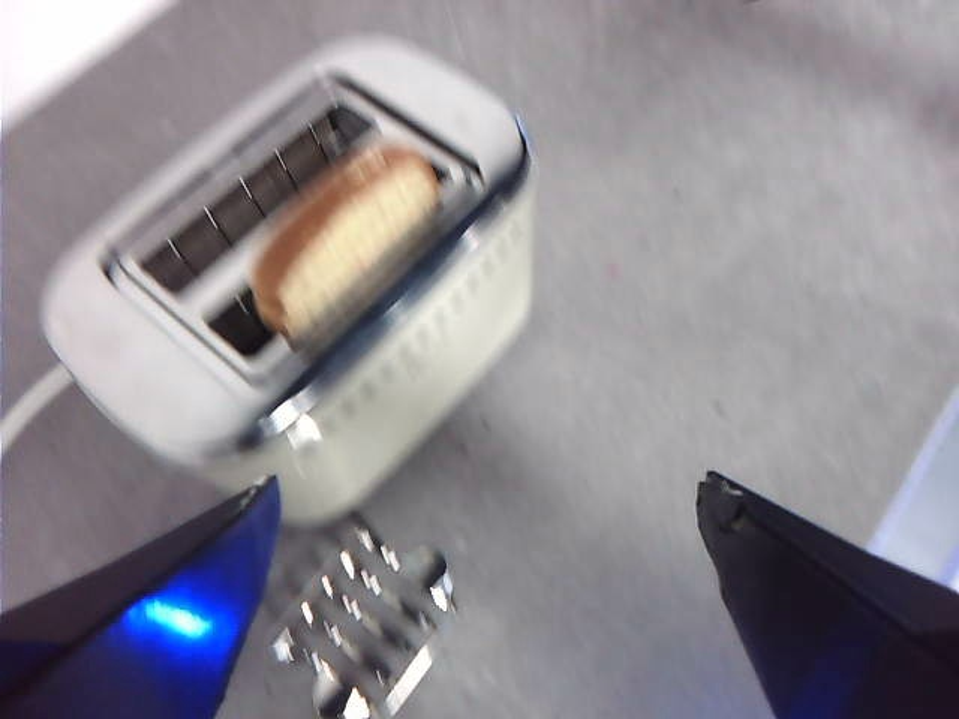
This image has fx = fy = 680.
the toaster seen at <180, 385> approach depth from the gripper tips = 6.8 inches
range to the bread seen at <348, 240> from gripper tips = 7.8 inches
lateral correction for the toaster seen at <180, 385> = Left
